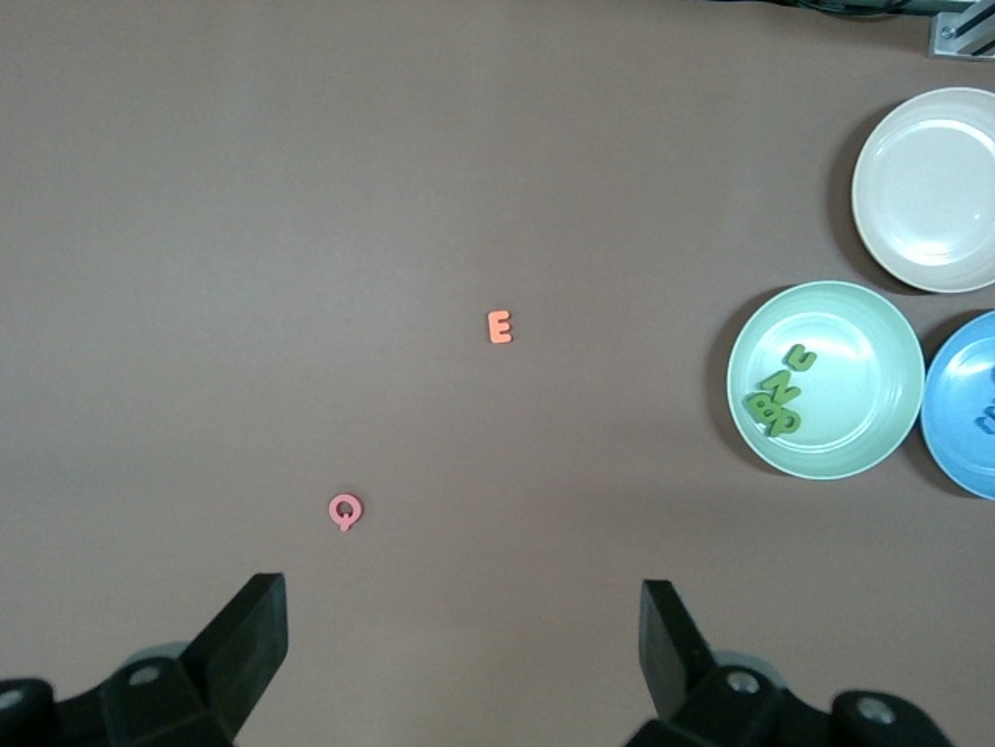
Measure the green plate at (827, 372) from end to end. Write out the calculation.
Actual size: about 19.6 cm
Edge pixels: (826, 282), (826, 478)
Size in pixels = 478 - 282 = 196 px
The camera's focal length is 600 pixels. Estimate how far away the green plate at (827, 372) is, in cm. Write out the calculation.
Depth = focal length * actual size / size in pixels = 600 * 19.6 / 196 = 60.0 cm
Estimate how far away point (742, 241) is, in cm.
61.4
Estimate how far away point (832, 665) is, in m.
0.637
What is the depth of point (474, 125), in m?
0.607
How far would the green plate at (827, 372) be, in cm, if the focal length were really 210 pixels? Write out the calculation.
Depth = focal length * actual size / size in pixels = 210 * 19.6 / 196 = 21.0 cm
